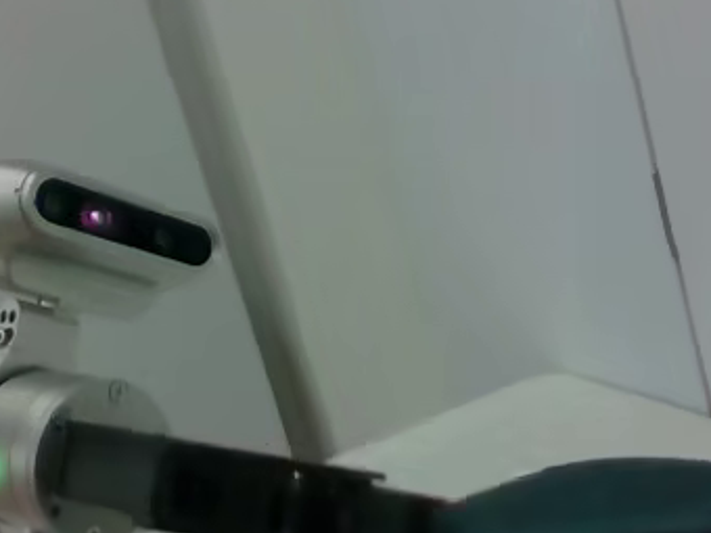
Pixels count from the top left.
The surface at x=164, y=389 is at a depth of 140.4 cm.
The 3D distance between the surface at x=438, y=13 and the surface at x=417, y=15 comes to 3.1 cm.
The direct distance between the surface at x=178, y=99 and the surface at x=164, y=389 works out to 32.2 cm.
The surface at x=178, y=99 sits 134.7 cm from the camera.
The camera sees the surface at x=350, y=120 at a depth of 106.1 cm.
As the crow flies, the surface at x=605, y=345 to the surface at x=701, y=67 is 23.3 cm.
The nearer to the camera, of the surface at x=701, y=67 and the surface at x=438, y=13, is the surface at x=701, y=67.
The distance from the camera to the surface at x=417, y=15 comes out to 90.0 cm.
